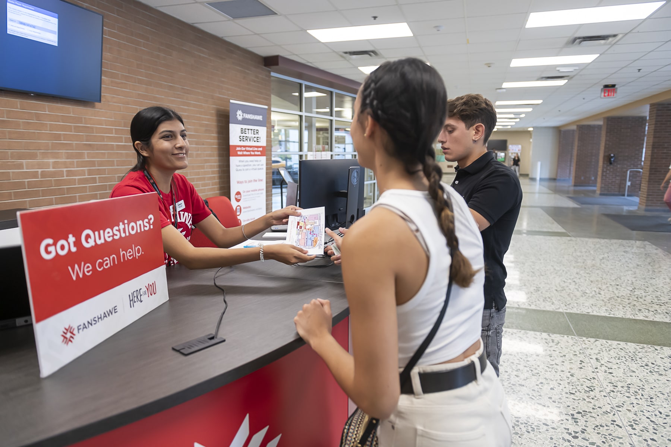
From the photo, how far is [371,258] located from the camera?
2.45 feet

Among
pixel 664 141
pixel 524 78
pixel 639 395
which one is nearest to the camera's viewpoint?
pixel 639 395

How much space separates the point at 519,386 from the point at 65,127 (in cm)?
427

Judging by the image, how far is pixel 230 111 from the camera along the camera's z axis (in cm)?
577

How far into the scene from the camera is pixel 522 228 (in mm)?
7816

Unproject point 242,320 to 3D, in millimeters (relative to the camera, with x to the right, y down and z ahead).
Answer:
(-287, 299, 1266)

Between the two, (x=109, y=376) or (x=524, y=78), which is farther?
(x=524, y=78)

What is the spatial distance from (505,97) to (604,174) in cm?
591

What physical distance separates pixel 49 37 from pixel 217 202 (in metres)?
2.00

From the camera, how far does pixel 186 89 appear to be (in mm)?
5273

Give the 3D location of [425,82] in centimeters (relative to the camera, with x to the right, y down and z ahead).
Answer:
(18, -28, 81)

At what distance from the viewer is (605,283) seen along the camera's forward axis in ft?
14.9

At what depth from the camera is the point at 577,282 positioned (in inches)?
180

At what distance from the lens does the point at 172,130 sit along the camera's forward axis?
2055 millimetres

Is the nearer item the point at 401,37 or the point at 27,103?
the point at 27,103

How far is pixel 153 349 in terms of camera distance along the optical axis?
1083 mm

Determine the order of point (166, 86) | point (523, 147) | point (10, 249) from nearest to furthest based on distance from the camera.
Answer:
1. point (10, 249)
2. point (166, 86)
3. point (523, 147)

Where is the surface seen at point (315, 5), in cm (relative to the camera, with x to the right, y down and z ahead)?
(-21, -237, 448)

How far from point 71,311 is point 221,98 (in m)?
5.47

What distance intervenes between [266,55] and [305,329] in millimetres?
6521

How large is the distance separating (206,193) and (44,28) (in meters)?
2.80

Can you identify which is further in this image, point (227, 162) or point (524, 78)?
point (524, 78)

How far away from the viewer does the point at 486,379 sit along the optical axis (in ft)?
3.10
